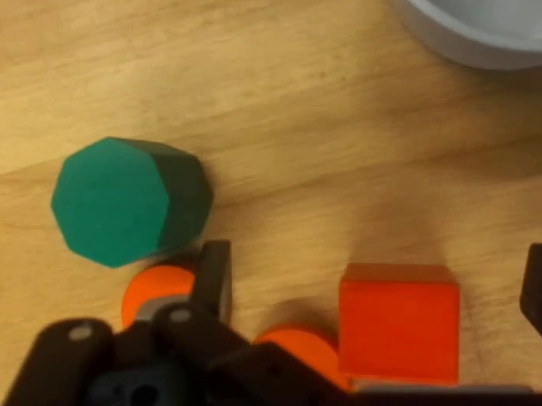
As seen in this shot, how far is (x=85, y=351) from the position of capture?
0.337 feet

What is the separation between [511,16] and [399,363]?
0.362 feet

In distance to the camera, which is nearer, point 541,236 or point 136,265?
point 541,236

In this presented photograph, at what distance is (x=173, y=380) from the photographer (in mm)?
113

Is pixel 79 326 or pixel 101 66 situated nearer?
pixel 79 326

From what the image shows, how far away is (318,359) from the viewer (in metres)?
0.18

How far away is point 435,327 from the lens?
15.3cm

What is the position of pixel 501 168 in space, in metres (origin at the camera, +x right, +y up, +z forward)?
(0.073, 0.011, 0.179)

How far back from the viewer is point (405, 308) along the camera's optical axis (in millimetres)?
154

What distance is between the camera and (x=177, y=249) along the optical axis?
20.3 cm

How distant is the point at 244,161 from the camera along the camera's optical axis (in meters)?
0.20

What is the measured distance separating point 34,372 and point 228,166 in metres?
0.11

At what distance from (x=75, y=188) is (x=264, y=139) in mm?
65

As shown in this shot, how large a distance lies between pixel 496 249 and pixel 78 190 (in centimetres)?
13.1

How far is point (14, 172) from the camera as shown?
217 millimetres

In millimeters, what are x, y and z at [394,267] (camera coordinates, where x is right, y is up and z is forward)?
(39, -20, 179)

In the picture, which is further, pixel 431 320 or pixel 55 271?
pixel 55 271

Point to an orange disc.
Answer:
(309, 350)
